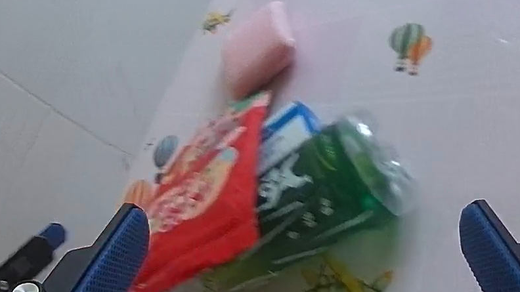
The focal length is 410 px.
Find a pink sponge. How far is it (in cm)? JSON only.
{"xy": [260, 45], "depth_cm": 38.4}
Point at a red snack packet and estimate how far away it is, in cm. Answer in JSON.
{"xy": [202, 208], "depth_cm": 24.0}
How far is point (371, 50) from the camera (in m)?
0.333
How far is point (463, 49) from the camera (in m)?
0.277
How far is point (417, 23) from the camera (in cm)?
31.9
